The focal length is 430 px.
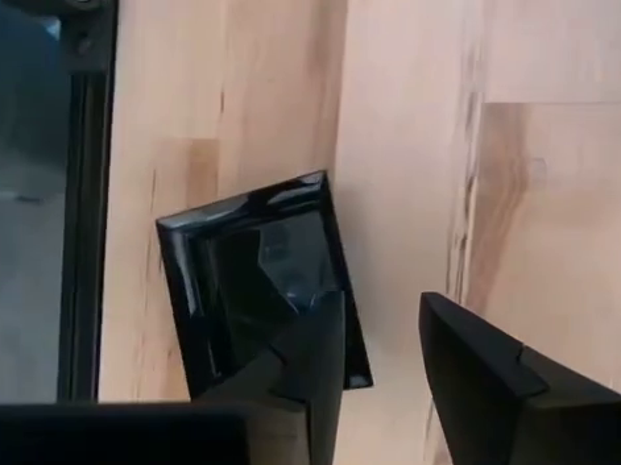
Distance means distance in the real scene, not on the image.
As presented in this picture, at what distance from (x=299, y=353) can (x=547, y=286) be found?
8.5 centimetres

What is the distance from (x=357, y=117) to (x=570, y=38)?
0.211ft

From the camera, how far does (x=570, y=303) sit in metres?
0.116

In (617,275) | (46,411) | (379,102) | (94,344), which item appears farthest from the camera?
(94,344)

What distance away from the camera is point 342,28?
13.8cm

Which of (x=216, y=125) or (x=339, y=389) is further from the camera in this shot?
(x=216, y=125)

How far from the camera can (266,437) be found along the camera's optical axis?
4.1cm

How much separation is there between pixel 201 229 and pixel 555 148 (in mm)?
111

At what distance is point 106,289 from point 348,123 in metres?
0.118

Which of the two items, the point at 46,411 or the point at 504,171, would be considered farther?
the point at 504,171

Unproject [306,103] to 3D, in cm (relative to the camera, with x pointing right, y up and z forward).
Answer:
(-0.1, 4.3, 14.4)

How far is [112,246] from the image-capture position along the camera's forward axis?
177 mm

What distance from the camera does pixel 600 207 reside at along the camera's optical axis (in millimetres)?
113

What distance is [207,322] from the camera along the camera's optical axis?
14.2 cm

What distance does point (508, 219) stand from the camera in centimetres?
12.2

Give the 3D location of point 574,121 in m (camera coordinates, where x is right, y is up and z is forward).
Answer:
(0.074, 0.031, 0.114)

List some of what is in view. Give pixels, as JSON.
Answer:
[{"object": "glossy black square dish", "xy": [263, 282]}]

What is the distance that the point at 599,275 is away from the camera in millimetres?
113
